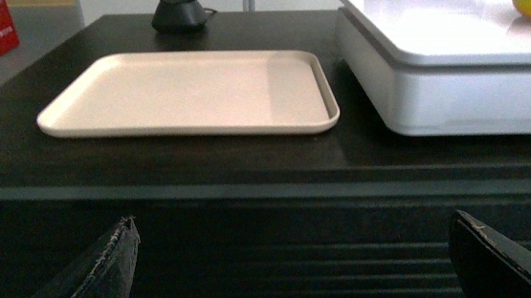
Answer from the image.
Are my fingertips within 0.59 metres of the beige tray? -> yes
